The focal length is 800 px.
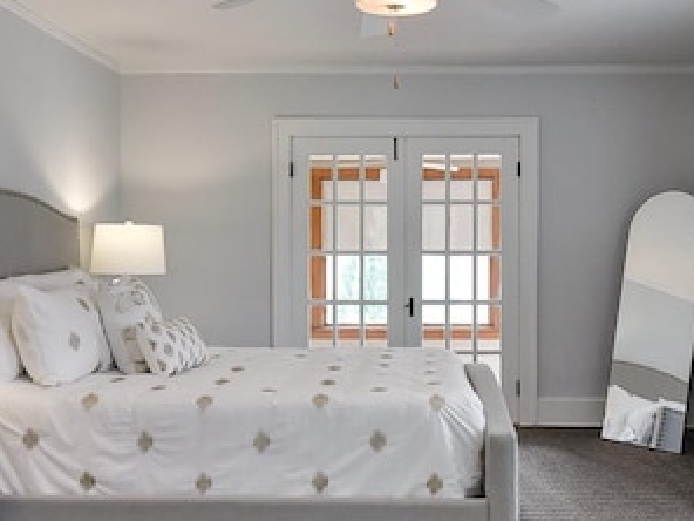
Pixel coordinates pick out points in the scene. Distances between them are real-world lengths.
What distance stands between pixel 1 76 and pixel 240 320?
2287 millimetres

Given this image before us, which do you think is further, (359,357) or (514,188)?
(514,188)

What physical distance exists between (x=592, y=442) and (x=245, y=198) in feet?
9.17

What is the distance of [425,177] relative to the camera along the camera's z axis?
5.44 m

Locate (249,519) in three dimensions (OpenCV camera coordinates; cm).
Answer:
(-34, 93, 288)

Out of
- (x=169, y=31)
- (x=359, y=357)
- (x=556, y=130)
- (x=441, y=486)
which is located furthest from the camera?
(x=556, y=130)

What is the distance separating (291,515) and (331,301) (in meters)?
2.73

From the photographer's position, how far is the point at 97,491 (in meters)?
2.91

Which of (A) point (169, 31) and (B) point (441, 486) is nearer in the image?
(B) point (441, 486)

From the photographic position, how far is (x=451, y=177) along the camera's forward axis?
5.43 meters

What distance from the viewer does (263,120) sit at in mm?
5486

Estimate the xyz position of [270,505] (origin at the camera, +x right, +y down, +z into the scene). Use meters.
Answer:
(-0.27, 0.87, 2.86)

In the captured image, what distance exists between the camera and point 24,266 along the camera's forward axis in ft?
12.9

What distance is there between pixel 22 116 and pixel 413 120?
247 centimetres

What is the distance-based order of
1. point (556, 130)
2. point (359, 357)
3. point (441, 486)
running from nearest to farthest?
point (441, 486), point (359, 357), point (556, 130)

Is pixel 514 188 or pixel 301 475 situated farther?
pixel 514 188

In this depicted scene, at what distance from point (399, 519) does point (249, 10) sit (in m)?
2.62

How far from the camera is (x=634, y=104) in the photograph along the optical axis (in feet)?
17.5

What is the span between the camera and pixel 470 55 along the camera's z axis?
16.4 ft

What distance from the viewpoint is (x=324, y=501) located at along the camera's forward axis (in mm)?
2846

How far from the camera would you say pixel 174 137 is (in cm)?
550

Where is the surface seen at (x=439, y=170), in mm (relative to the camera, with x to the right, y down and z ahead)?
(644, -621, 5435)

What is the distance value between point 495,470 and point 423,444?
27 cm
